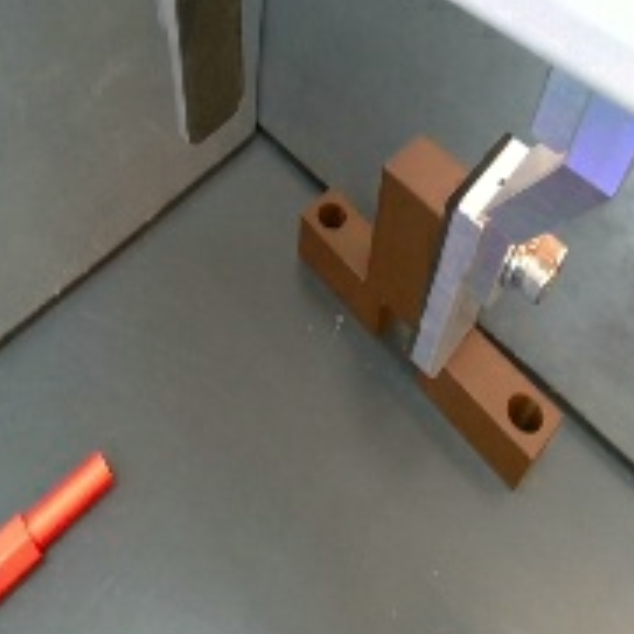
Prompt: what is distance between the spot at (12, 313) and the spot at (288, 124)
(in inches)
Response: It's about 8.9 inches.

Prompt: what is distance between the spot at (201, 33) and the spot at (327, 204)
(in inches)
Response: It's about 8.6 inches.

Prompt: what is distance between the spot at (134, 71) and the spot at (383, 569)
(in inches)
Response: It's about 11.5 inches.

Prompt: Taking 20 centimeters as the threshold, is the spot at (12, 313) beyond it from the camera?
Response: yep

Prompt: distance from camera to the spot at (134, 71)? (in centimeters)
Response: 37.6 centimeters.

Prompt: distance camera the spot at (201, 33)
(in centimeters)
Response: The spot at (201, 33) sits about 15.6 centimeters away.

